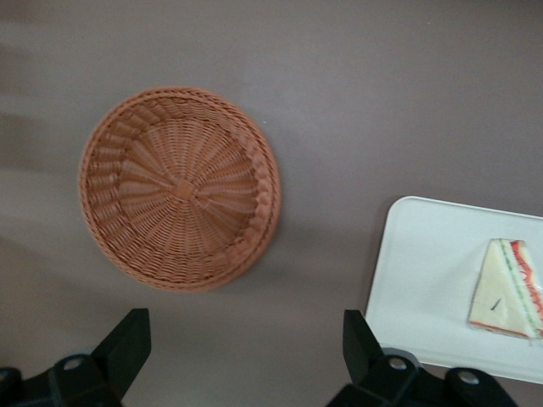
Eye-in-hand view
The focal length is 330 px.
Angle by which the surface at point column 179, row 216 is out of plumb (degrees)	89 degrees
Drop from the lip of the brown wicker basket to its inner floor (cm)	4.7 centimetres
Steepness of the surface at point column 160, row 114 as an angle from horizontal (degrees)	57 degrees
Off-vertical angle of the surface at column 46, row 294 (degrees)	90 degrees
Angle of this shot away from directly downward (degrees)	8 degrees
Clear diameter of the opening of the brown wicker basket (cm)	27.4 centimetres
